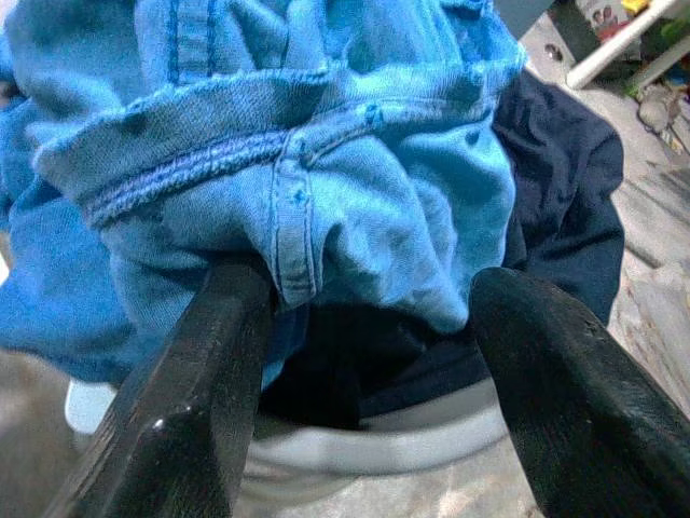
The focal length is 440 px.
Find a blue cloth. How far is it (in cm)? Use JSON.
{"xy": [313, 134], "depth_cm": 9.8}
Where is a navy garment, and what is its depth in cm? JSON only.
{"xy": [370, 362], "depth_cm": 20.0}
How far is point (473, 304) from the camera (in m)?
0.10
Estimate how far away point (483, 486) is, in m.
0.82
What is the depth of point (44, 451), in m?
0.60
